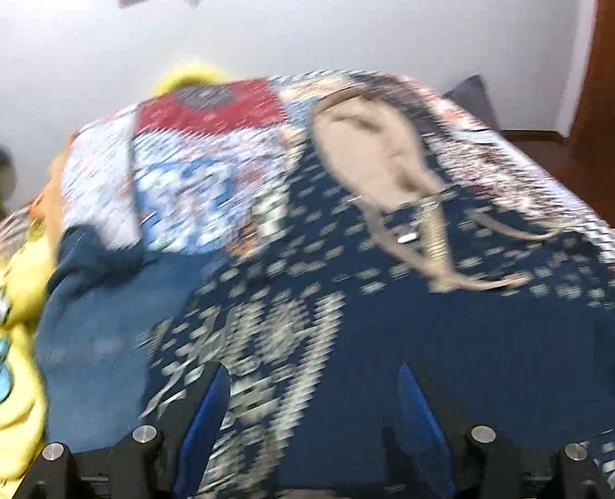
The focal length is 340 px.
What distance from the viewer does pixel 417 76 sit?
1275 mm

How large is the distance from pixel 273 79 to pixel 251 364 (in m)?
0.541

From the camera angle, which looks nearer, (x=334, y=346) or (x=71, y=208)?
(x=334, y=346)

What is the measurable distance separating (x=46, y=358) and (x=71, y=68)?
3.747ft

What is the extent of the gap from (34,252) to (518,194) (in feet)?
2.156

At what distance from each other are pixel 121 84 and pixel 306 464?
1.276 metres

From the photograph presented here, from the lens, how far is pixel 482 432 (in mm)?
65

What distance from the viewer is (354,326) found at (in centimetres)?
22.7

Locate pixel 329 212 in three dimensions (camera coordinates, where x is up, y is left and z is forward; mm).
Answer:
(34, -21, 311)

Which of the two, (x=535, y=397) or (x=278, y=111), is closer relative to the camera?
(x=535, y=397)

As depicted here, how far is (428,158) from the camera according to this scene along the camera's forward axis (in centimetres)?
37.4

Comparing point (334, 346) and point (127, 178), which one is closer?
point (334, 346)

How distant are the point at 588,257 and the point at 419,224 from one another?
191mm

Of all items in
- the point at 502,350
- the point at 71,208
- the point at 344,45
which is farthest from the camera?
the point at 344,45

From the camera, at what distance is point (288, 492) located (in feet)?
0.510

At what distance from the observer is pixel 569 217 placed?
0.362 meters

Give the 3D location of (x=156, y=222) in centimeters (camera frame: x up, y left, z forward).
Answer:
(3.6, 18.3, 38.0)

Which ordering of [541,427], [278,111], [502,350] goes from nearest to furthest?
1. [541,427]
2. [502,350]
3. [278,111]

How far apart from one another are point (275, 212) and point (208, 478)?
0.263 m

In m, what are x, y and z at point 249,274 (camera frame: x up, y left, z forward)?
(-0.022, 0.052, 0.293)

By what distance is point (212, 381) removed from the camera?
9.5 centimetres

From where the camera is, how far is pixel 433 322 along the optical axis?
0.219 m

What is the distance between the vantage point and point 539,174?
0.448 metres
